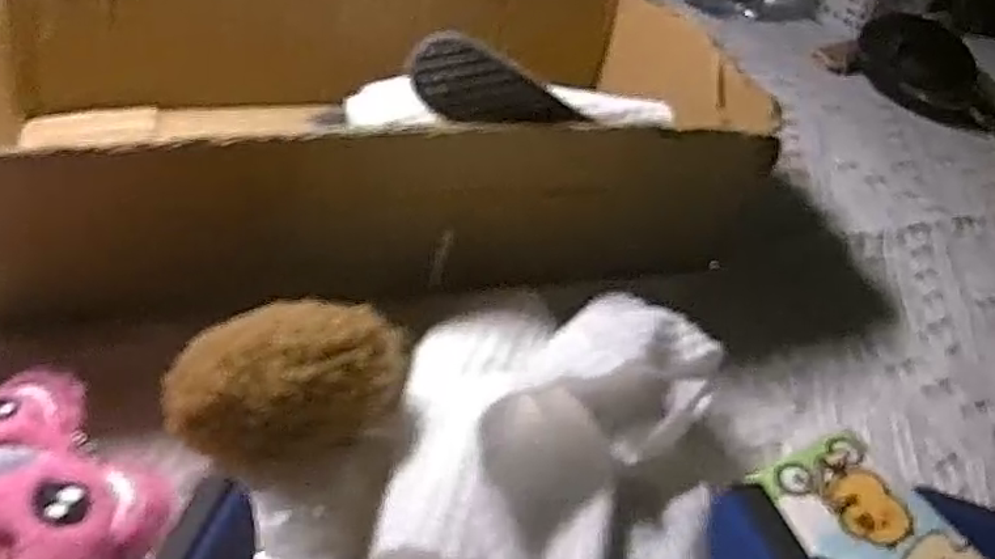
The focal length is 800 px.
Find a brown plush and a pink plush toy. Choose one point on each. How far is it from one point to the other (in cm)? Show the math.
Brown plush: pixel (280, 382), depth ≈ 15.1 cm
Pink plush toy: pixel (18, 519), depth ≈ 13.3 cm
Offset across the image ≈ 5.8 cm
Depth offset = 15.1 − 13.3 = 1.8 cm
Distance = √(offset across the image² + depth offset²) = √(5.8² + 1.8²) = 6.1 cm
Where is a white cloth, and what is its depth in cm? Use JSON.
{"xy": [506, 500], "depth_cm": 14.9}
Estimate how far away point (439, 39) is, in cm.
19.8
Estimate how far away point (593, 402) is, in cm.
16.9
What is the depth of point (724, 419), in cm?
23.6
